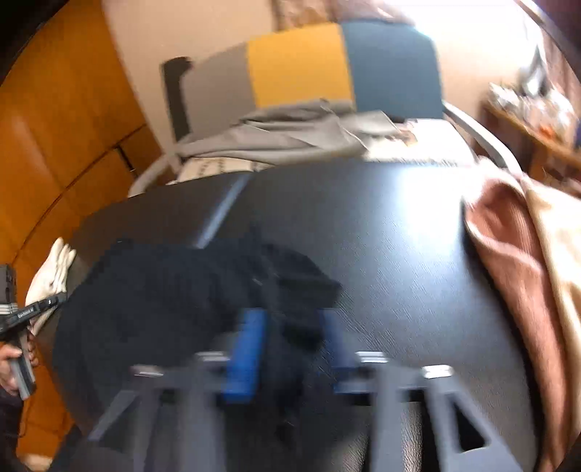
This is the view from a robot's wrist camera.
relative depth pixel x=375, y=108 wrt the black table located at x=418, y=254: 462mm
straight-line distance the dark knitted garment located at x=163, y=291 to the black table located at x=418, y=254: 261mm
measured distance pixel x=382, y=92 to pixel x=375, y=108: 73mm
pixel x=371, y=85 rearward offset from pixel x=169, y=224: 255mm
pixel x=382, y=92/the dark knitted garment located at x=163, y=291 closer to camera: the dark knitted garment located at x=163, y=291
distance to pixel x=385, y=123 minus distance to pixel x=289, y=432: 443mm
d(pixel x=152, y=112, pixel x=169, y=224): 1376mm
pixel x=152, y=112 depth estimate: 1073mm
